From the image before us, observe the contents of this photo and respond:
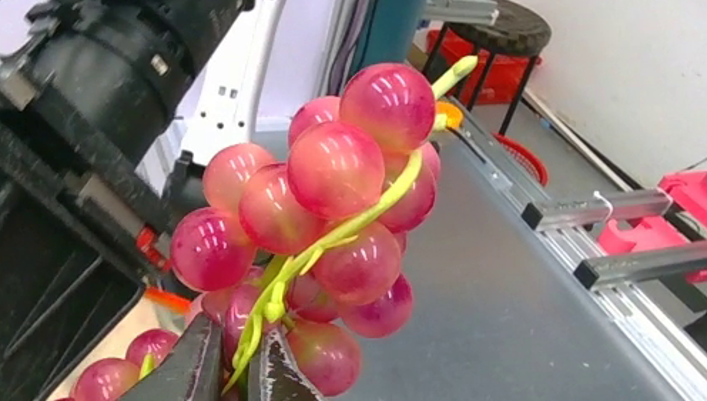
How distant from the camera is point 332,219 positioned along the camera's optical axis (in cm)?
12.8

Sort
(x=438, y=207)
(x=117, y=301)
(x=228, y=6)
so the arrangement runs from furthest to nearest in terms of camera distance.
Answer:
1. (x=438, y=207)
2. (x=228, y=6)
3. (x=117, y=301)

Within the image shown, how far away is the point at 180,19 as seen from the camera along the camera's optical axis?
228 millimetres

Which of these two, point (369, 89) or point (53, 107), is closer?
point (369, 89)

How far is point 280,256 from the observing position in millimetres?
133

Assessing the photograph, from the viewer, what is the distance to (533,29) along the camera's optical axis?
188.5 cm

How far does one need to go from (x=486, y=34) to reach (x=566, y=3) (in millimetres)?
1169

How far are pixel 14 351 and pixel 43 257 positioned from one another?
3.4 cm

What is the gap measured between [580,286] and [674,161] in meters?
1.959

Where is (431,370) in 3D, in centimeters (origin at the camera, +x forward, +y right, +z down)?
(62.4, 7.6, 17.0)

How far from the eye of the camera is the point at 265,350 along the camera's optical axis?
11.4 cm

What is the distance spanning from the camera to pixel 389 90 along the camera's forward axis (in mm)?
129

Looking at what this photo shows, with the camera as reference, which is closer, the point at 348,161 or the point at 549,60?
the point at 348,161

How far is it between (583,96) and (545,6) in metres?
0.435

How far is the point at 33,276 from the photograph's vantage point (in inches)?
7.83

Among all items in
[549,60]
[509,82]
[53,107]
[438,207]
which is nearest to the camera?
[53,107]

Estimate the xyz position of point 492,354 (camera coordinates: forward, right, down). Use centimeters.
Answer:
(66.6, 14.4, 16.3)

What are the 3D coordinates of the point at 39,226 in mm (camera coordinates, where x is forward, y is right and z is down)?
(198, -108, 9)

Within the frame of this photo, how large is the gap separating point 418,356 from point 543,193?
399 millimetres

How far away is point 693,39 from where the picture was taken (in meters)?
2.405

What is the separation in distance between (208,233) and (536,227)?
784 mm

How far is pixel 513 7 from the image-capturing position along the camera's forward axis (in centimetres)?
200.3
